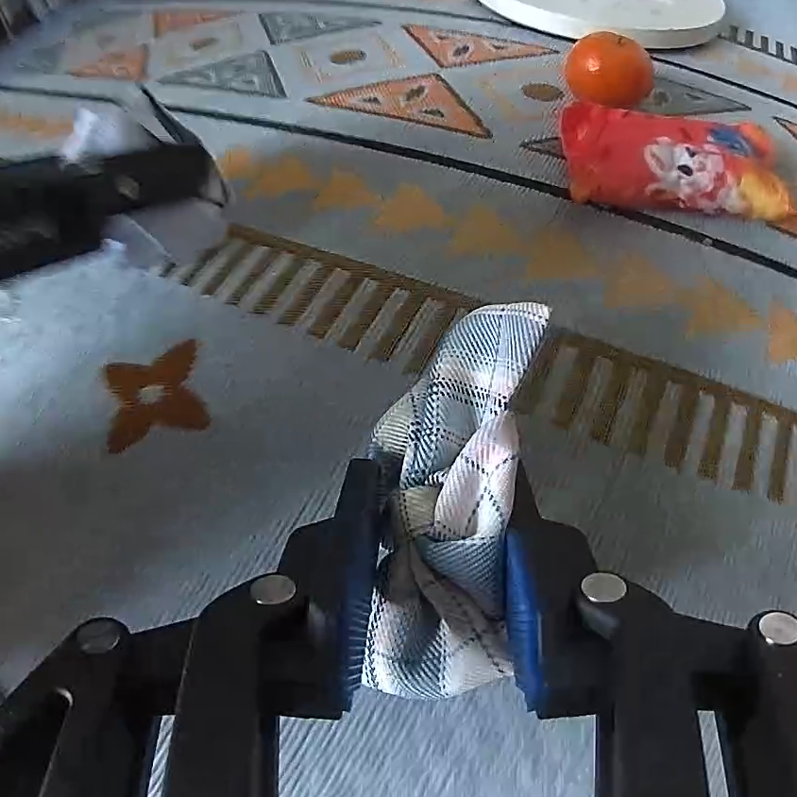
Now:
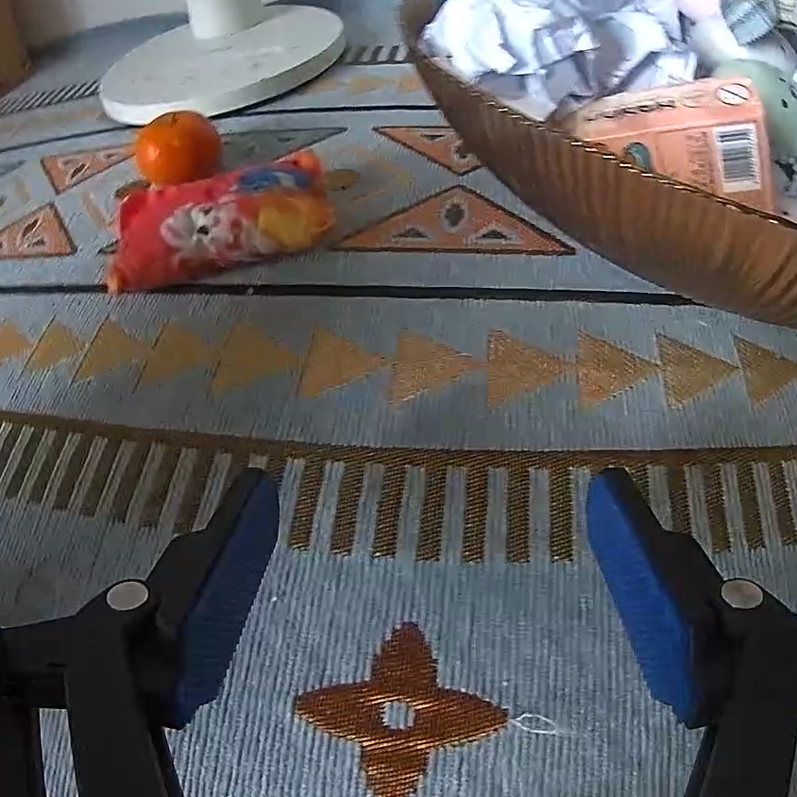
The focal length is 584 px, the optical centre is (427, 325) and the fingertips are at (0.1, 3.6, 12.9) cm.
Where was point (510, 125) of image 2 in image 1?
out of view
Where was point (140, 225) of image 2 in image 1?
[604, 138]
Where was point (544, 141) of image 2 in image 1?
out of view
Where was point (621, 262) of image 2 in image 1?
out of view
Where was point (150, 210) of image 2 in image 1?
[616, 126]
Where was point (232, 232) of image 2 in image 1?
[713, 183]
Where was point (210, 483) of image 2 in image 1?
[695, 421]
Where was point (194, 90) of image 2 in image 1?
[595, 14]
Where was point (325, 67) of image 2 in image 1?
[712, 36]
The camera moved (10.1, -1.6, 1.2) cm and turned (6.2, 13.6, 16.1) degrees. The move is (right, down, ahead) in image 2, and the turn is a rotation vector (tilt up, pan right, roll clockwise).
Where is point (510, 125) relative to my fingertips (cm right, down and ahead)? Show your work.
In image 1: out of view, so can't triangulate
Estimated depth ≈ 12.6 cm
Right of the camera ≈ 1.9 cm
Down from the camera ≈ -4.6 cm
From the fingertips = (right, down, depth) − fingertips = (1.9, -4.6, 12.6) − (0.1, 3.6, 12.9) = (1.8, -8.2, -0.3) cm
If I closed now, would that point be between the fingertips? no
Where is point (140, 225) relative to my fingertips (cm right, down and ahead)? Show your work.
In image 1: (604, 138)
Lens distortion: too large to triangulate
Estimated depth ≈ 18.4 cm
Right of the camera ≈ -10.0 cm
Down from the camera ≈ -3.5 cm
From the fingertips = (right, down, depth) − fingertips = (-10.0, -3.5, 18.4) − (0.1, 3.6, 12.9) = (-10.1, -7.1, 5.5) cm
If I closed now, would that point be between the fingertips? no
